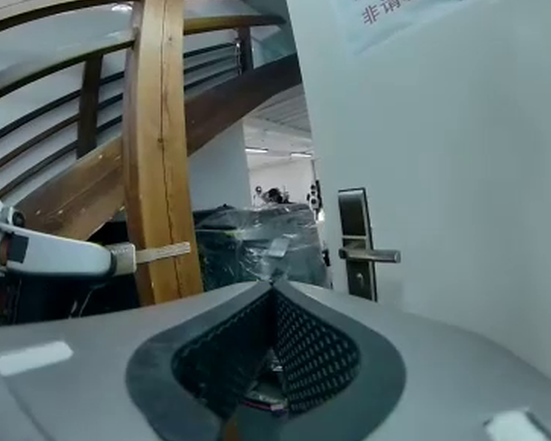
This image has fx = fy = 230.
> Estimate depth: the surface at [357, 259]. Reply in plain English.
The z-distance from the camera to the surface at [357, 259] is 49.0 cm.
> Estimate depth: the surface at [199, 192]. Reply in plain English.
The z-distance from the camera to the surface at [199, 192] is 188.9 cm.
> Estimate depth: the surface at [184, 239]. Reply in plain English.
The z-distance from the camera to the surface at [184, 239] is 63.2 cm.
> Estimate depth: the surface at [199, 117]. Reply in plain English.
The z-distance from the camera to the surface at [199, 117] is 82.5 cm.
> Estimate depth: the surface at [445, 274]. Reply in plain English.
The z-distance from the camera to the surface at [445, 274] is 35.6 cm.
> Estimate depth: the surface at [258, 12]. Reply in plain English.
The z-distance from the camera to the surface at [258, 12] is 109.4 cm.
